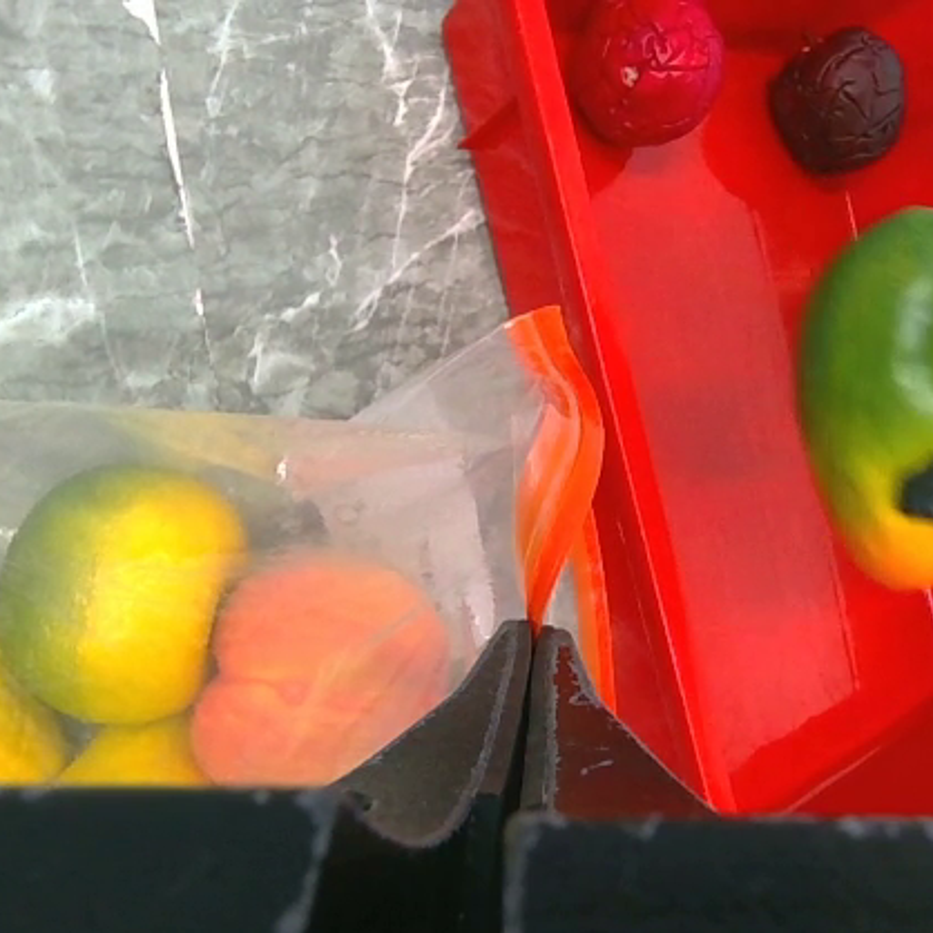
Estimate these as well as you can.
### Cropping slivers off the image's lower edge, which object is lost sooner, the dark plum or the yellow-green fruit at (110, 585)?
the yellow-green fruit

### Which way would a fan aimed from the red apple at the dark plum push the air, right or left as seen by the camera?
right

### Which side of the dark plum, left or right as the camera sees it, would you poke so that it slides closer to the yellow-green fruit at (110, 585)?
right

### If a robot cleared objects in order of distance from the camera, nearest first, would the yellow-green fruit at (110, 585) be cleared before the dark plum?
yes

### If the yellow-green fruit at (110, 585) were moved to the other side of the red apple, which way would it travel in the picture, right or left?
right

